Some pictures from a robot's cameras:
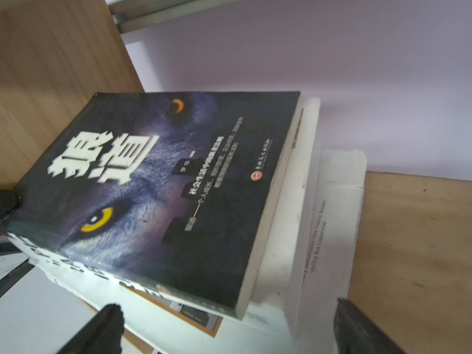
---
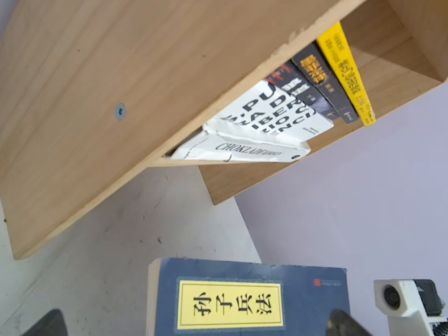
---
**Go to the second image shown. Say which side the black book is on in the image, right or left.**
right

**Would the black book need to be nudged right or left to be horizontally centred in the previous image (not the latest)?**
right

